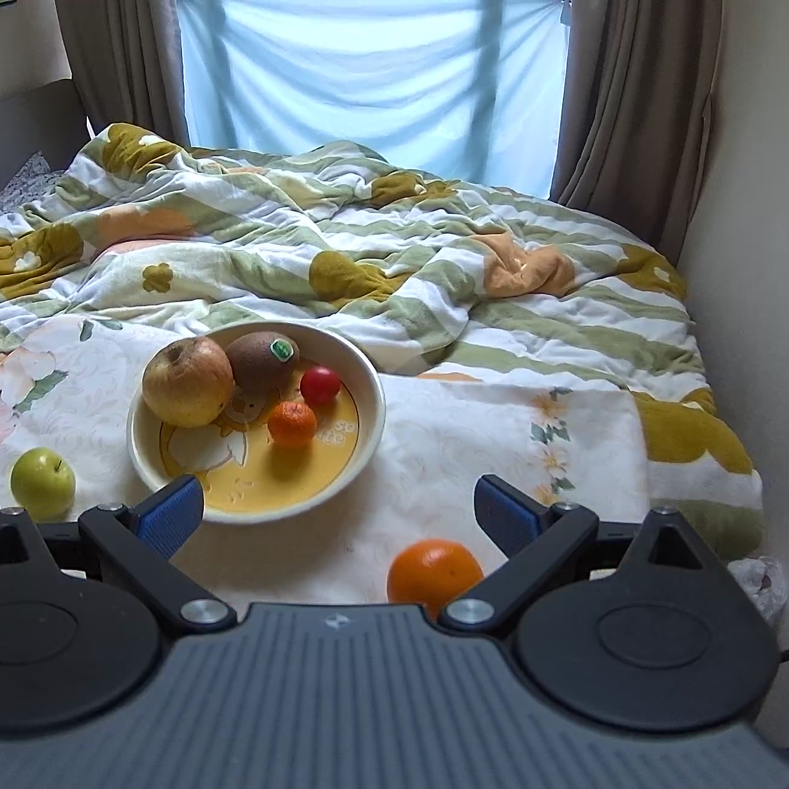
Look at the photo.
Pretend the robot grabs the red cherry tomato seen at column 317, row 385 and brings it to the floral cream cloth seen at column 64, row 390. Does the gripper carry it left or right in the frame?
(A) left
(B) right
(A) left
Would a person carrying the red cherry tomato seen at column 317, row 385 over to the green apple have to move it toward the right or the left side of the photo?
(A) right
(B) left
(B) left
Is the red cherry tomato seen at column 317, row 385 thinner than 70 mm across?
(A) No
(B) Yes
(B) Yes
